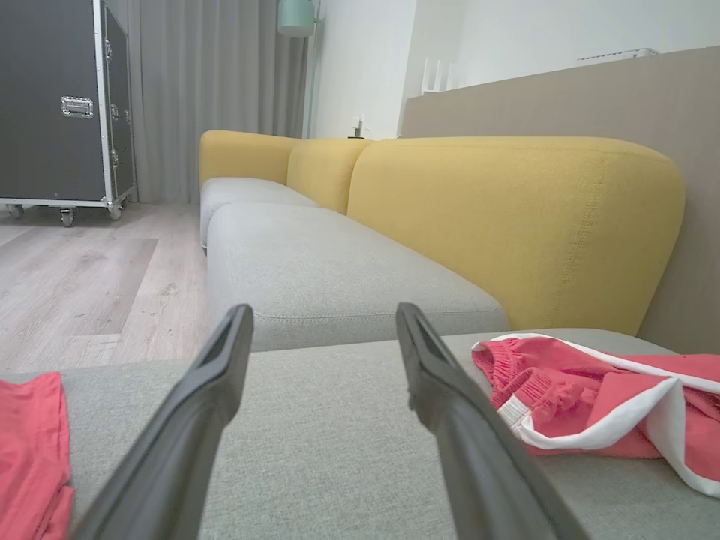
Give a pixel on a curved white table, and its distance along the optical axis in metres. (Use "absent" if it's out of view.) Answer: absent
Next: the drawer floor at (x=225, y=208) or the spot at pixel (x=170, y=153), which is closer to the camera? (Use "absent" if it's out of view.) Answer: absent
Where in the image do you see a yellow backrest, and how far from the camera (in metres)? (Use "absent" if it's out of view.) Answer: (x=517, y=217), 0.83 m
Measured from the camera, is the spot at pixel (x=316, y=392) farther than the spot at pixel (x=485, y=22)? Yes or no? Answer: no
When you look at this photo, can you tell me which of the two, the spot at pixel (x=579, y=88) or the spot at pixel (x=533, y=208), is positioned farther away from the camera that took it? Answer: spot at pixel (x=579, y=88)
